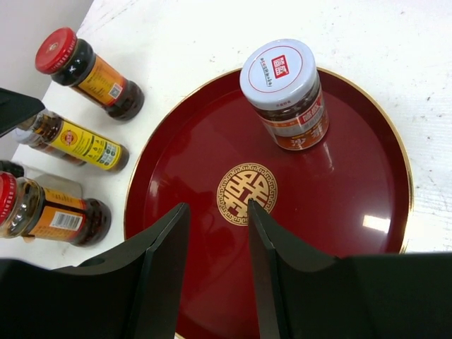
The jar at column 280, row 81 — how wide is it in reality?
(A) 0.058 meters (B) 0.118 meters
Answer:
(A) 0.058 meters
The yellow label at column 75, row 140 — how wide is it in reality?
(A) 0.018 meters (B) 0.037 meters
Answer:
(B) 0.037 meters
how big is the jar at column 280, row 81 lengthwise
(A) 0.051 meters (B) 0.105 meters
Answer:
(B) 0.105 meters
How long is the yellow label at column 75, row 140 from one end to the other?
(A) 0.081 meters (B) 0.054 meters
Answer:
(A) 0.081 meters
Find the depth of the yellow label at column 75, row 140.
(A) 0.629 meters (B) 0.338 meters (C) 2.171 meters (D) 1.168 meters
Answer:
(B) 0.338 meters
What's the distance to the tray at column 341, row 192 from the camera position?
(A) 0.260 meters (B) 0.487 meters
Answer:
(A) 0.260 meters
